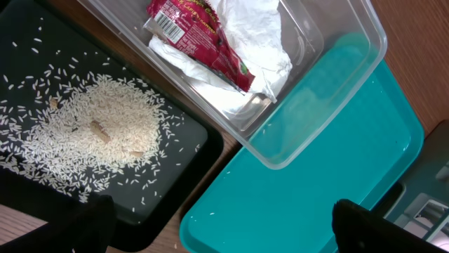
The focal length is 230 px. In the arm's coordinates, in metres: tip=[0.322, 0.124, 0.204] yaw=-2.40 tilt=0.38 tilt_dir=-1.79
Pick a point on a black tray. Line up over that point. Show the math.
Black tray: at (25, 195)
Going straight down, the gripper lands at: (172, 116)
Error right in the picture ≈ -0.169 m
Error up in the picture ≈ -0.082 m
Picture right, in the arm's axes = (cos(yaw), sin(yaw)) = (cos(-2.40), sin(-2.40)) = (-0.737, -0.675)
Picture up, in the arm's axes = (-sin(yaw), cos(yaw)) = (0.675, -0.737)
Move = error right * picture right + error up * picture up = -0.169 * (-0.737, -0.675) + (-0.082) * (0.675, -0.737) = (0.069, 0.175) m
Target = tip + move = (0.322, 0.124) + (0.069, 0.175) = (0.391, 0.299) m
Length of the move = sqrt(0.069^2 + 0.175^2) = 0.188 m
Already lined up (within 0.02 m)? 0.188 >= 0.02, so no
